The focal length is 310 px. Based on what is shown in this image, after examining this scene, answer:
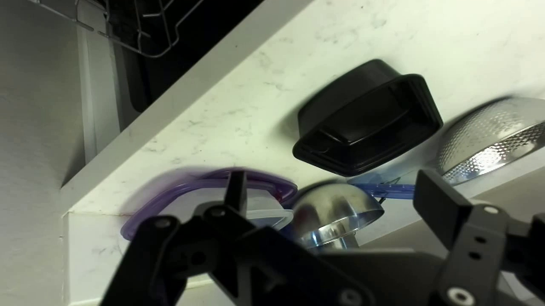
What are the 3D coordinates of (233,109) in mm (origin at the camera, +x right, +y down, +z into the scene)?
(-41, -44, 314)

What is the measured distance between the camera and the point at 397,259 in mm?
94

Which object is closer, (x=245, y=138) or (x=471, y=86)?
(x=245, y=138)

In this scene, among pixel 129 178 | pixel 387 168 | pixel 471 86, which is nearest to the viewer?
pixel 129 178

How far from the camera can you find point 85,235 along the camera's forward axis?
375 mm

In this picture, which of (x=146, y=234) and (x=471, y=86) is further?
(x=471, y=86)

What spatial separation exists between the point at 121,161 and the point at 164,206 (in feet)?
0.246

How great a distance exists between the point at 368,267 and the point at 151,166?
312mm

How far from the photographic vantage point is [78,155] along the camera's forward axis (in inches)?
17.51

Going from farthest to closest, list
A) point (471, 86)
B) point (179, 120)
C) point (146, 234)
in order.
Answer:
point (471, 86), point (179, 120), point (146, 234)

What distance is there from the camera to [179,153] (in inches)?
13.75

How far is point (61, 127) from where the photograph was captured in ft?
1.462

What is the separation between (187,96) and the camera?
0.967 ft

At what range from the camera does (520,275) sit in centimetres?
11.6

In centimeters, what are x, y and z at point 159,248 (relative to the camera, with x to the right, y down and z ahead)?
(-3.5, 2.9, 9.5)

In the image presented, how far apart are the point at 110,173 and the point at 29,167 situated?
0.438ft

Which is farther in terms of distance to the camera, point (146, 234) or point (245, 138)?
point (245, 138)

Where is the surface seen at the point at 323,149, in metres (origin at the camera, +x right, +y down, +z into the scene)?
(0.063, -0.006, 0.398)

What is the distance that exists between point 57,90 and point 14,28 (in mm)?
108

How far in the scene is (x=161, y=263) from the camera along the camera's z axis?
8.9cm

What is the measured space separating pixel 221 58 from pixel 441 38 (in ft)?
0.759

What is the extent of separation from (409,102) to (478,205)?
12.84 inches

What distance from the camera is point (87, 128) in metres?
0.470
